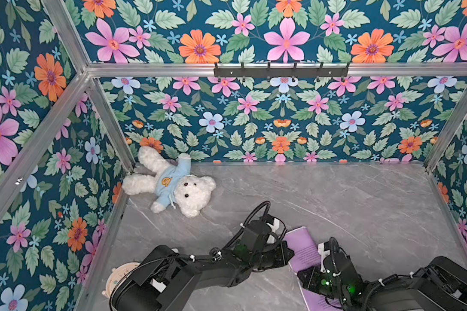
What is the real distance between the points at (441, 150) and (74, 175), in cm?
126.3
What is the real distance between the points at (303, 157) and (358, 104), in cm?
29.4
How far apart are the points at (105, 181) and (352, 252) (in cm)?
87.4
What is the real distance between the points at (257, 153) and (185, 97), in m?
0.338
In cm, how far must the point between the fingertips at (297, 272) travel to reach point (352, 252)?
18.7
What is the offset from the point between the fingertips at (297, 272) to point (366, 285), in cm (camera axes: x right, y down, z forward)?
14.1, -1.8, -20.1
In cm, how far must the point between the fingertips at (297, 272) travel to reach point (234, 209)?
30.2
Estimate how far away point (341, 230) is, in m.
1.036
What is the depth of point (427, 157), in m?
1.238
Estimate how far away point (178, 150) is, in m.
1.215
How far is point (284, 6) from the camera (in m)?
0.821
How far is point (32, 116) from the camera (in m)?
0.765
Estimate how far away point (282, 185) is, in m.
1.167
